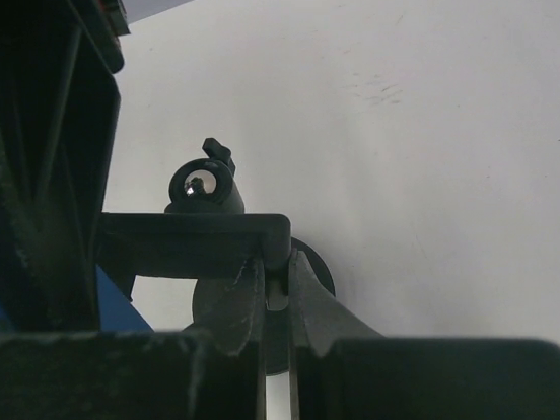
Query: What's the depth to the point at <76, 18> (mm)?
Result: I'd say 97 mm.
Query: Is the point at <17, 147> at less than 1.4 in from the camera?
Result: No
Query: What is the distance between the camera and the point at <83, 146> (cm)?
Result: That's 10.6 cm.
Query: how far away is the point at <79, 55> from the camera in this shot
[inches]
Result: The point at <79, 55> sits about 4.1 in away.
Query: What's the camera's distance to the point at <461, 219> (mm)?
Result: The camera is 319 mm from the point at <461, 219>.
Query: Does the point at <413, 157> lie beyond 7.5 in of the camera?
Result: Yes
